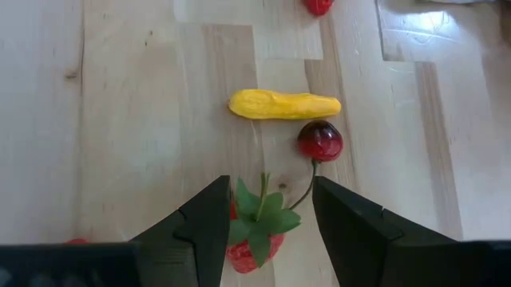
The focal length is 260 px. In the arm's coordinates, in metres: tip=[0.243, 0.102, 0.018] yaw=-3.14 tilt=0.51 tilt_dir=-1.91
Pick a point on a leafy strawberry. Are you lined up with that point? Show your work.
Leafy strawberry: pixel (255, 234)
Where the gripper would land: (262, 183)
Gap right in the picture ~ -0.009 m
Gap up in the picture ~ -0.020 m
Picture right, in the arm's axes = (cos(yaw), sin(yaw)) = (cos(-3.14), sin(-3.14)) = (-1.000, -0.002)
Picture up, in the arm's axes = (-sin(yaw), cos(yaw)) = (0.002, -1.000)
Move = gap right * picture right + gap up * picture up = -0.009 * (-1.000, -0.002) + (-0.020) * (0.002, -1.000) = (0.009, 0.020) m
Target = tip + move = (0.243, 0.102) + (0.009, 0.020) = (0.252, 0.122) m
Distance to move = sqrt(0.009**2 + 0.020**2) = 0.022 m
Lined up (within 0.02 m)? 0.022 >= 0.02, so no
